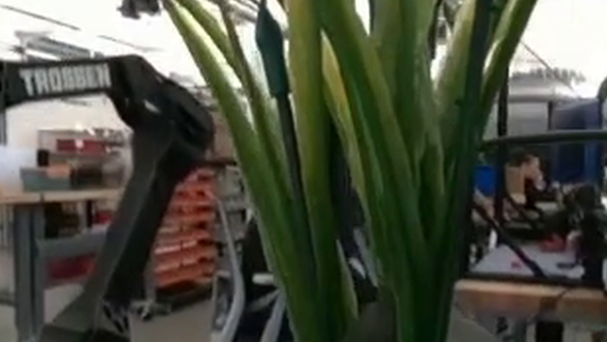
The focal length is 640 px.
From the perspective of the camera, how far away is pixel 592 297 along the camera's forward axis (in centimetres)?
158.2

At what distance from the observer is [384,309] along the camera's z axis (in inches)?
3.77

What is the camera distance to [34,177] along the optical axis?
3535mm

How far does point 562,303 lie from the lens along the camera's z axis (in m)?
1.610
